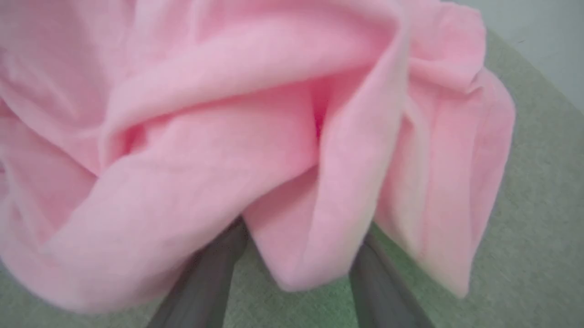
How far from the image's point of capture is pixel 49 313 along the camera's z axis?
0.293 feet
